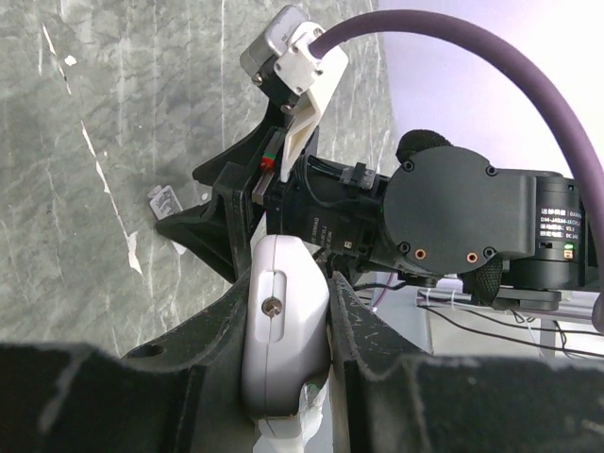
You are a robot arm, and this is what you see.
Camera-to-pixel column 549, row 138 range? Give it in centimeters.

Roughly 68.5cm.

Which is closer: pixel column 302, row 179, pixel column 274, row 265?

Pixel column 274, row 265 is closest.

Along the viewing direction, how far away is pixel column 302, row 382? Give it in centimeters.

About 9.6cm from the camera.

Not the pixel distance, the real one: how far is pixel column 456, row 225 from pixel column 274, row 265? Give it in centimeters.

Around 10.2cm, point to point.

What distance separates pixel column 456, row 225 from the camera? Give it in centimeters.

Its depth is about 17.7cm.

